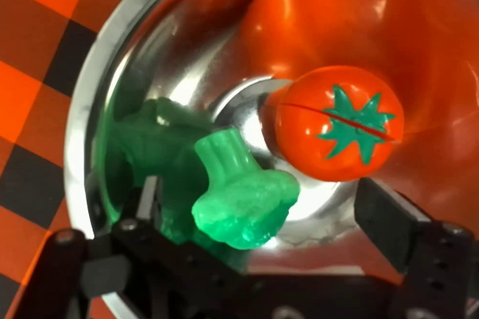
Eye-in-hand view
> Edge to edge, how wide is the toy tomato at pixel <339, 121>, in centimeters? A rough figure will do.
5 centimeters
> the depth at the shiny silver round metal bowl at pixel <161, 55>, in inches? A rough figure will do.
6 inches
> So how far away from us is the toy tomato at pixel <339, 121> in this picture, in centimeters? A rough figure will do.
15 centimeters
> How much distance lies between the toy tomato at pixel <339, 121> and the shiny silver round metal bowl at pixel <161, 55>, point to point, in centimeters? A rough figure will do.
8 centimeters
